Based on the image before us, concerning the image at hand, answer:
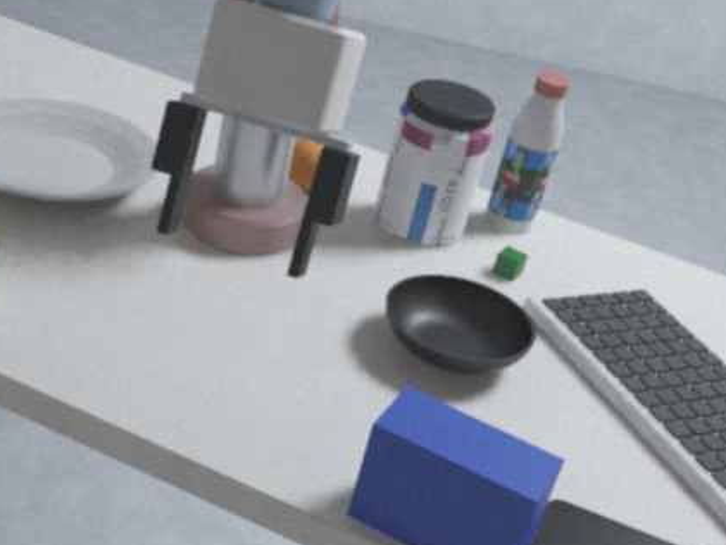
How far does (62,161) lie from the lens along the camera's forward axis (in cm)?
114.4

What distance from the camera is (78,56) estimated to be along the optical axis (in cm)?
136.2

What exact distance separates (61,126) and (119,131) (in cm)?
5.7

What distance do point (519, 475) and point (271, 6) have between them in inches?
12.53

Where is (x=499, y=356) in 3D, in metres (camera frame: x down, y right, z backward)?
(0.068, 0.109, -1.014)

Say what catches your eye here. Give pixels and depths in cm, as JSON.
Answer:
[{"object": "jar", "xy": [435, 162], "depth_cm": 111.0}, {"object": "box", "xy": [454, 487], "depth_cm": 77.2}]

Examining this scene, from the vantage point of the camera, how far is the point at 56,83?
1.291 metres

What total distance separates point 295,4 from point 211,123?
0.637m

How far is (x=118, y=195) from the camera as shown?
1.075 meters

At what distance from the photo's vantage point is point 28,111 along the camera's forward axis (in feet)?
3.903

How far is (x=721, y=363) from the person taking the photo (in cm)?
106.0

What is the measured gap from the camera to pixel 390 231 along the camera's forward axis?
115.6 cm

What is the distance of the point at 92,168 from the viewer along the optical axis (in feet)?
3.755

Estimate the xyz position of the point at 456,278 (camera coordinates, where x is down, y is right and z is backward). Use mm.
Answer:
(5, 77, -1054)
